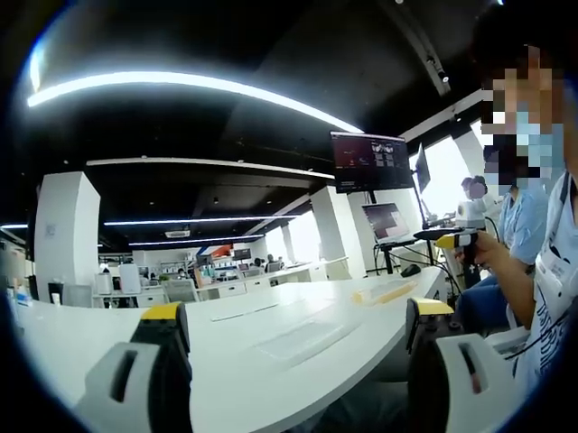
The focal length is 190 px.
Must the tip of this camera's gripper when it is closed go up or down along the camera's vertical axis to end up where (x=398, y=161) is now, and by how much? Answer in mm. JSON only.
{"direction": "up", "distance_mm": 407}

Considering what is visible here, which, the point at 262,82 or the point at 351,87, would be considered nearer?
the point at 262,82

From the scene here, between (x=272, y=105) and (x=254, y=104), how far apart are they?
27.4cm

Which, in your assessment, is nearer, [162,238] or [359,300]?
[359,300]

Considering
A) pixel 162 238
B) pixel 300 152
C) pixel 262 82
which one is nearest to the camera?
pixel 262 82

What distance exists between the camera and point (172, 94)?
165.7cm

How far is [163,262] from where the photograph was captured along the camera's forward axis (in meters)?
5.46

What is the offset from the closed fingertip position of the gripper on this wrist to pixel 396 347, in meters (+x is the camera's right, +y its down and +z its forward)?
(0.180, 0.179, 0.110)

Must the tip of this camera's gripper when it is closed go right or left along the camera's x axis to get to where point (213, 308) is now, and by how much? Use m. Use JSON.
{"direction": "left", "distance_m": 0.402}

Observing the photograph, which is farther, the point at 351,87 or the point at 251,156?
the point at 251,156

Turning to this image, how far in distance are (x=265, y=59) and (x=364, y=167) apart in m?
1.88

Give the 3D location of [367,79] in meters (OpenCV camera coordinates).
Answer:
(1.147, -2.123, 2.252)

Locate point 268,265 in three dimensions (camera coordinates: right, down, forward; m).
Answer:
(-0.685, 1.368, 5.043)

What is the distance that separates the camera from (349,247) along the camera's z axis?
447.3 cm

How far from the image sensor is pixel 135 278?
176.8 centimetres

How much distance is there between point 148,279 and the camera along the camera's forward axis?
499.1cm

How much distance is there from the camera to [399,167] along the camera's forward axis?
1093mm

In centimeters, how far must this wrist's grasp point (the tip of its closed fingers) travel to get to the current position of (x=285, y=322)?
45.7

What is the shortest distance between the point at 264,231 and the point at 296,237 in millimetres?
1196

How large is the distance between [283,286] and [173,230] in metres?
5.82

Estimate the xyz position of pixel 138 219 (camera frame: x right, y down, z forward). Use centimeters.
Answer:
(-434.0, 11.5, 401.4)

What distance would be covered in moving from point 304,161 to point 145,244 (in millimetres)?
6031

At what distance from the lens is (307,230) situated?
5925 millimetres

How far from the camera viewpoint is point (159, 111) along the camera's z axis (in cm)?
179.9

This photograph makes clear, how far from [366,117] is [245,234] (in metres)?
5.28

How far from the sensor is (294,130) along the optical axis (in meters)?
3.11

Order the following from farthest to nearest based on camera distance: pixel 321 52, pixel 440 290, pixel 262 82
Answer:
pixel 262 82
pixel 321 52
pixel 440 290
